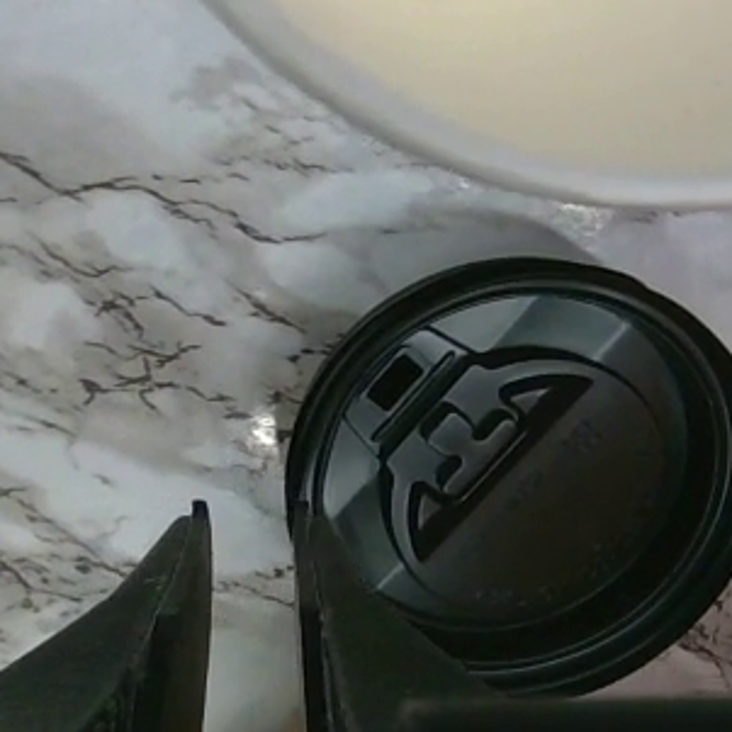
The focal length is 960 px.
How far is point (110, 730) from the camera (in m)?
0.071
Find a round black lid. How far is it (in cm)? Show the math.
Pixel: (531, 441)
Edges: (367, 318), (711, 600)
Apparent size = √((711 - 367)² + (600 - 318)²) = 445 px
Actual size ≈ 9.1 cm
Depth = focal length × actual size / apparent size = 960 × 9.1 / 445 = 19.6 cm
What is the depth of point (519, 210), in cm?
19.3
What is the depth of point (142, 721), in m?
0.078
